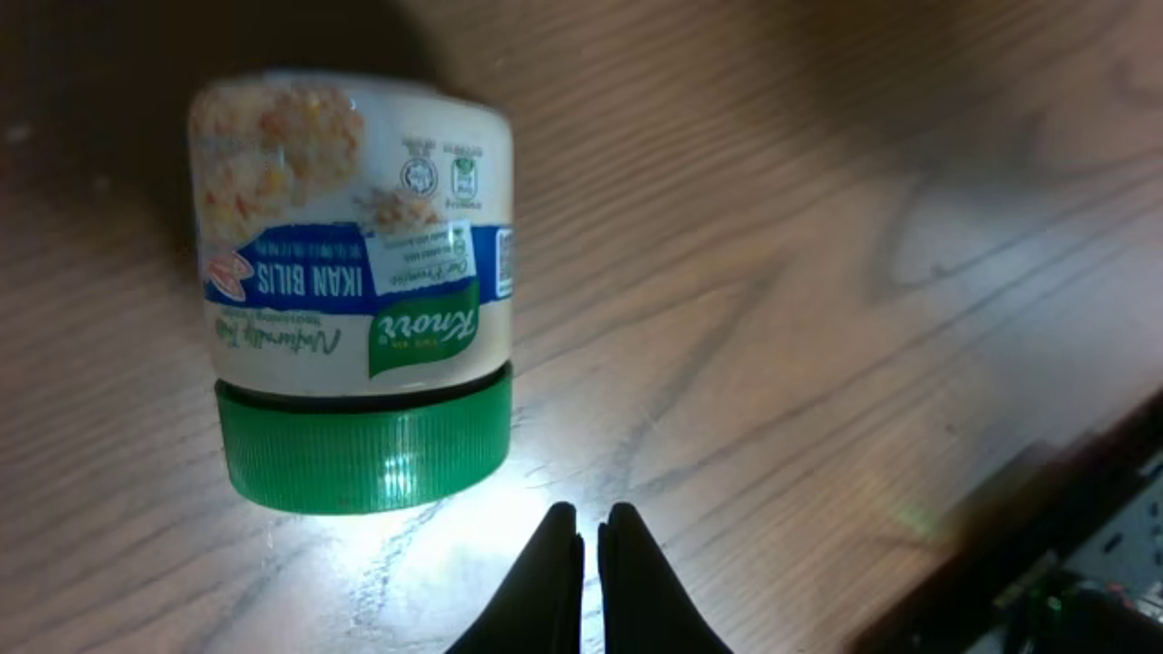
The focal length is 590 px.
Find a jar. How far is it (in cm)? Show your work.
Location: (353, 166)
Endpoints: (350, 77), (350, 513)
Span in pixels = 513 − 77 = 436 px
Real span ≈ 8.3 cm
Distance from the camera = focal length × real span / span in pixels = 590 × 8.3 / 436 = 11.2 cm
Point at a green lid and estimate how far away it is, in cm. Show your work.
Location: (333, 464)
Endpoints: (226, 453), (507, 440)
Span in pixels = √((507 − 226)² + (453 − 440)²) = 281 px
Real span ≈ 5.9 cm
Distance from the camera = focal length × real span / span in pixels = 590 × 5.9 / 281 = 12.4 cm
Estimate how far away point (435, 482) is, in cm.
12.5
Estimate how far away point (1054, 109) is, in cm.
26.7
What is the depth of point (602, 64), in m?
0.185
